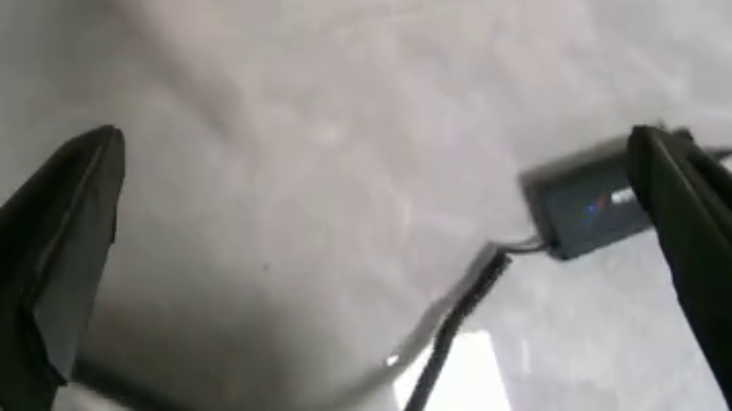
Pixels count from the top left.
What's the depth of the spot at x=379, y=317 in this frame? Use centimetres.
78.2 cm
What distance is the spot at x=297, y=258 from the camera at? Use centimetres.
77.9 cm
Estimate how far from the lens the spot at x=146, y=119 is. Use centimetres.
77.9 cm
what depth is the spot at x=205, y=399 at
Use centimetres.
76.4 cm
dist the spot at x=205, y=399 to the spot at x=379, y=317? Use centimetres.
21.8 cm
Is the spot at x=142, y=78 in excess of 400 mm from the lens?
yep
